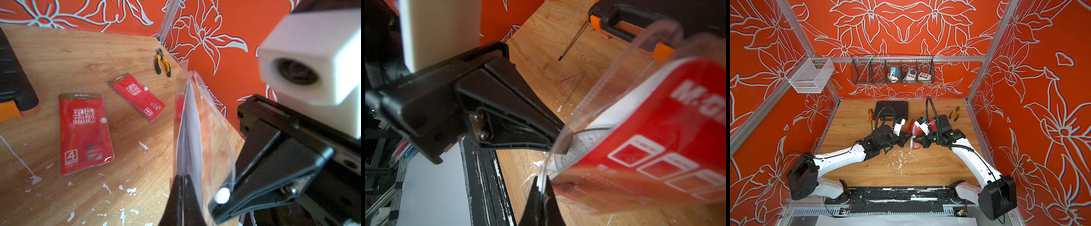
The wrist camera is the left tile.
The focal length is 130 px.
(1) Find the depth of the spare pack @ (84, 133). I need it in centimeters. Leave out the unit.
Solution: 25.1
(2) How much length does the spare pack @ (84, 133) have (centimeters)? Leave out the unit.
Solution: 16.0
